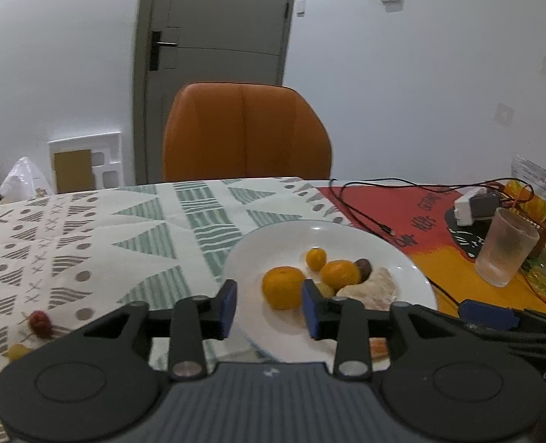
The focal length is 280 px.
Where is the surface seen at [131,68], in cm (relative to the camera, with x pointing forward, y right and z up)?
(122.9, -75.9, 82.6)

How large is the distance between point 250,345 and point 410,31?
1.02 m

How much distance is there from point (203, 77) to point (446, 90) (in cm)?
125.0

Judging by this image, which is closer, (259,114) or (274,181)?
(274,181)

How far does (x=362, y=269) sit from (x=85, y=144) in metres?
1.60

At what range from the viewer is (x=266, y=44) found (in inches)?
56.85

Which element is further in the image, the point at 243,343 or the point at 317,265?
the point at 317,265

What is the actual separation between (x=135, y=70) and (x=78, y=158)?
58.2 centimetres

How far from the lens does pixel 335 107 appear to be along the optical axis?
1.19 m

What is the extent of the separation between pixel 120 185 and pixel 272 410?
67.49 inches

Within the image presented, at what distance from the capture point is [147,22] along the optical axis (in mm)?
1125

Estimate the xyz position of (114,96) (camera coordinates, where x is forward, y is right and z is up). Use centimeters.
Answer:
(126.4, -86.3, 68.2)

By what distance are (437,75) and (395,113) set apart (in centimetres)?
22.7

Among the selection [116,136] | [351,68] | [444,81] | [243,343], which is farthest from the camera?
[116,136]

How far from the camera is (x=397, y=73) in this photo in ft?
2.72

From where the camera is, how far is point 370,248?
0.31 meters

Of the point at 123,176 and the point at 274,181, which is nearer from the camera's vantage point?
the point at 274,181

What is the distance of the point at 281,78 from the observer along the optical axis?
1592 mm

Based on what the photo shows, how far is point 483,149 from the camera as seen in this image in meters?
0.59

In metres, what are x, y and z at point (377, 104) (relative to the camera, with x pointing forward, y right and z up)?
(0.956, 0.393, 0.440)

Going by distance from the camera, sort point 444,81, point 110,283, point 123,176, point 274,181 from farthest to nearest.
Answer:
point 123,176, point 444,81, point 274,181, point 110,283

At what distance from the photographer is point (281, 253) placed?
295 mm

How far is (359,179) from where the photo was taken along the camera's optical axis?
3.693 feet
